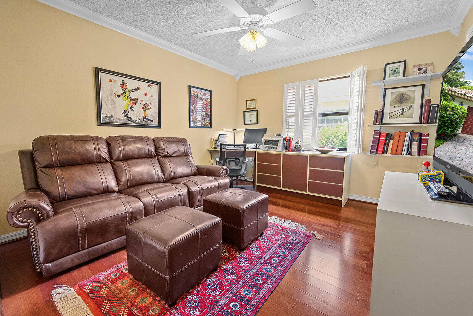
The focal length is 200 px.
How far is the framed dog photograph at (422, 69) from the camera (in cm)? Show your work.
Edge pixels: (412, 70), (433, 67)
Real size ≈ 27.8 cm
Size in pixels = √((433 − 412)² + (70 − 67)²) = 21 px
Distance from the camera = focal length × real size / size in pixels = 200 × 27.8 / 21 = 264.8 cm
